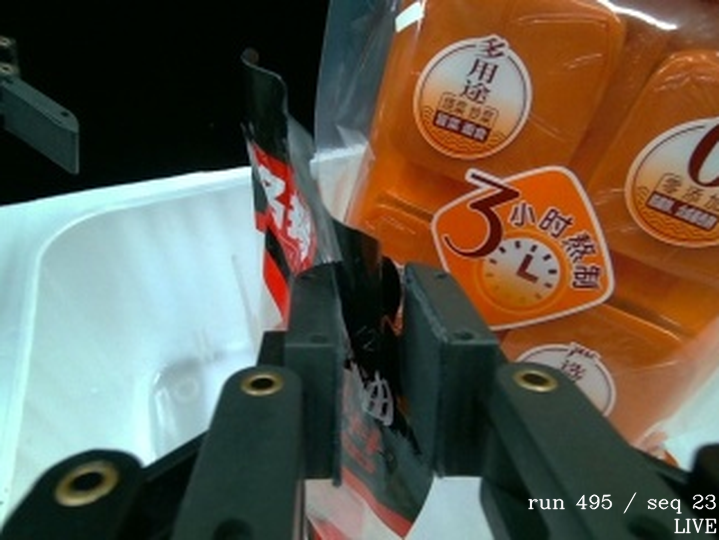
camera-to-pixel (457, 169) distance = 16 cm
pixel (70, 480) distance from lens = 5 cm
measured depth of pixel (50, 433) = 13 cm
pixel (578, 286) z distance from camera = 16 cm
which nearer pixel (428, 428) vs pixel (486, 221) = pixel (428, 428)
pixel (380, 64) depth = 16 cm
